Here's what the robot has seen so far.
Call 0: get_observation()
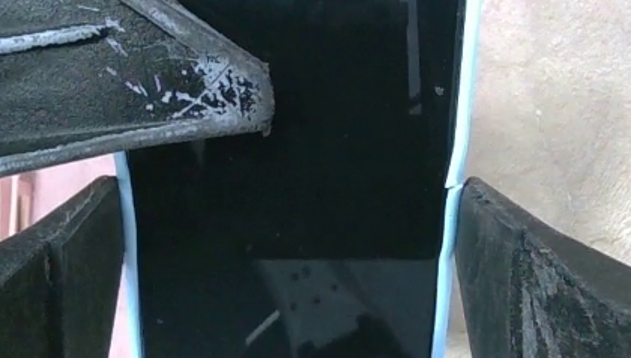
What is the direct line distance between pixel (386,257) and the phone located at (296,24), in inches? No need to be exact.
2 inches
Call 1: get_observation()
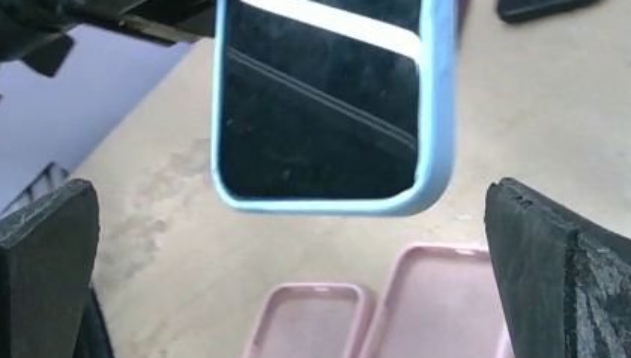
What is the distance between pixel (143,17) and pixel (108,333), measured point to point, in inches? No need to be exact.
14 inches
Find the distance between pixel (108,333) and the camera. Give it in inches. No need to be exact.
20 inches
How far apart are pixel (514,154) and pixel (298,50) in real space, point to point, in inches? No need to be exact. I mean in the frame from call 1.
9 inches
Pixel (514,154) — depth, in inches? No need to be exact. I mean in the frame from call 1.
15 inches
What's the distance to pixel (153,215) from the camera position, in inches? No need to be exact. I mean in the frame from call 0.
6 inches
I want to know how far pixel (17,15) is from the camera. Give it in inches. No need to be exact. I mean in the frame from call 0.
5 inches
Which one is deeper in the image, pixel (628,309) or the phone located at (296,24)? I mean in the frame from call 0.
The phone located at (296,24)
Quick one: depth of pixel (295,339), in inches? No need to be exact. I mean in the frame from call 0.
6 inches
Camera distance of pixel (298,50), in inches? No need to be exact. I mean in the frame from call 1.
7 inches
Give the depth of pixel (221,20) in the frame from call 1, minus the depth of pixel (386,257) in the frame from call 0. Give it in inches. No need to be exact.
2 inches
